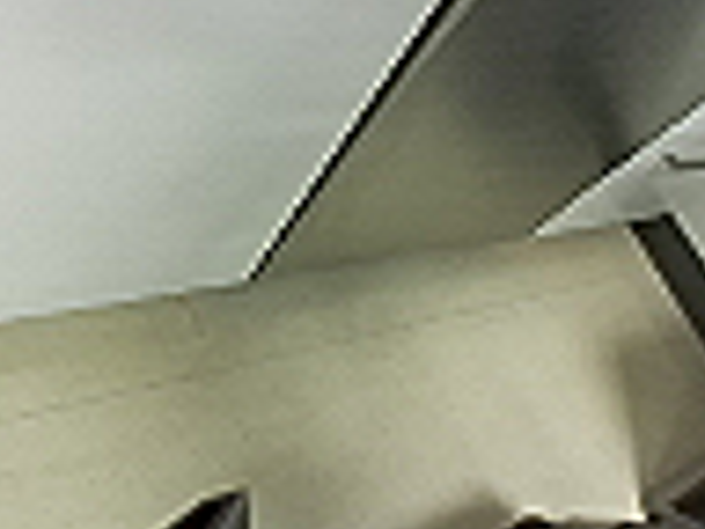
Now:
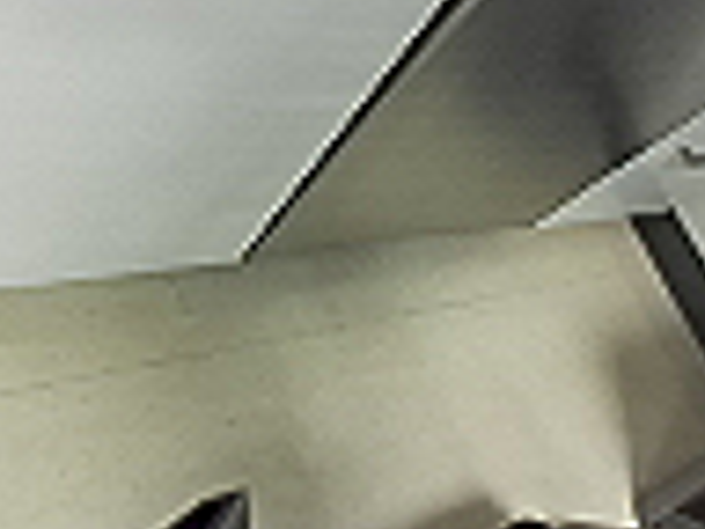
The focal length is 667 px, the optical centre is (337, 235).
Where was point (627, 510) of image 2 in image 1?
[635, 506]
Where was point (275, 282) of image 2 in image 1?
[284, 300]
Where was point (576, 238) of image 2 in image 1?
[576, 244]
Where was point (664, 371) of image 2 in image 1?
[669, 371]
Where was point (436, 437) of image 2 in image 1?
[444, 441]
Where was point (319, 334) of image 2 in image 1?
[327, 347]
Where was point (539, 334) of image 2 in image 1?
[543, 339]
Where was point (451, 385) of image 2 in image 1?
[457, 392]
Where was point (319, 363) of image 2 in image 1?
[328, 375]
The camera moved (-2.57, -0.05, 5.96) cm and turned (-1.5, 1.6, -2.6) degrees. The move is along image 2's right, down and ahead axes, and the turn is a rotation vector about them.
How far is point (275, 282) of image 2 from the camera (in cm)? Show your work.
In image 1: (284, 300)
Lens distortion: small
With the camera's turn undone = (284, 300) rotated by (1.5, -1.6, 2.6) degrees = (263, 280)
Shift in x = 263 - 275 = -12 px
Pixels from centre = 263 - 337 = -74 px
Depth = (focal length · move right - pixels from centre · move ahead) / shift = (667 · (-2.57) - (-74) · 5.96) / (-12) = (-1714.19 - (-441.04)) / (-12) = -1273.15 / (-12) = 106.1 cm
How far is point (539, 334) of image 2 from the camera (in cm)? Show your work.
In image 1: (543, 339)
Lens distortion: small
With the camera's turn undone = (543, 339) rotated by (1.5, -1.6, 2.6) degrees = (518, 329)
Shift in x = 518 - 539 = -21 px
Pixels from centre = 518 - 337 = 181 px
Depth = (focal length · move right - pixels from centre · move ahead) / shift = (667 · (-2.57) - 181 · 5.96) / (-21) = (-1714.19 - 1078.76) / (-21) = -2792.95 / (-21) = 133.0 cm
